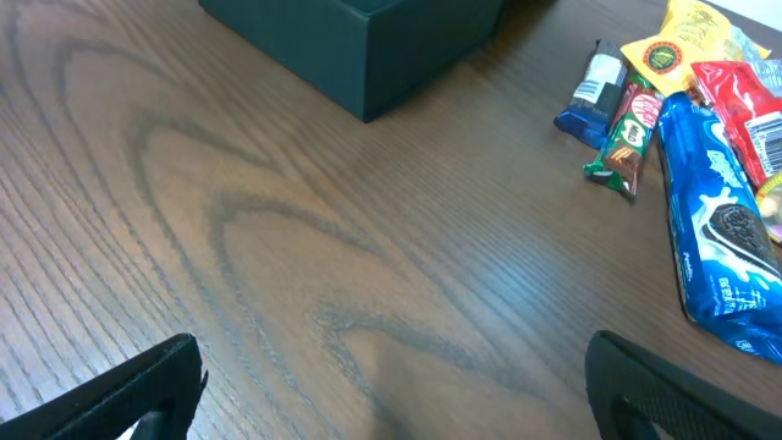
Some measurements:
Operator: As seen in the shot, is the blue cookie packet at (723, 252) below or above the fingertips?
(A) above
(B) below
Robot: A
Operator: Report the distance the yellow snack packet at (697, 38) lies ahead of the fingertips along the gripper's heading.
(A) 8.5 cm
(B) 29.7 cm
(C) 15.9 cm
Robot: B
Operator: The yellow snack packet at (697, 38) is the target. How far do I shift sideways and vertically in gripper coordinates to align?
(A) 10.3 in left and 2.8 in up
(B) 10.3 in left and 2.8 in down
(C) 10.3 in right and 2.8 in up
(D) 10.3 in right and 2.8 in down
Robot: C
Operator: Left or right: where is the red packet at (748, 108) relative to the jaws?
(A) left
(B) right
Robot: B
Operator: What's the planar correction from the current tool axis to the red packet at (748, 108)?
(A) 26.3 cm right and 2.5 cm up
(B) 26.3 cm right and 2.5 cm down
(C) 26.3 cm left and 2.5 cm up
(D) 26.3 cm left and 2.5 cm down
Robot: A
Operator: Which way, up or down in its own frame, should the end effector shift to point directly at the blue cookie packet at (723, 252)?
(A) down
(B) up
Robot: A
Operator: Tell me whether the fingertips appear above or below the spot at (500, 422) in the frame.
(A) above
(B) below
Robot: A
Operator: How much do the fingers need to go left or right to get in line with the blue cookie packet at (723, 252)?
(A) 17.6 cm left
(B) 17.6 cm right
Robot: B
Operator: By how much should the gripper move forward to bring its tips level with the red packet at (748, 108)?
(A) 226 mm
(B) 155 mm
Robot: A
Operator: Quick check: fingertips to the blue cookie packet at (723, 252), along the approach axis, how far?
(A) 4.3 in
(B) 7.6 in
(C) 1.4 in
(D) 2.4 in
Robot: A
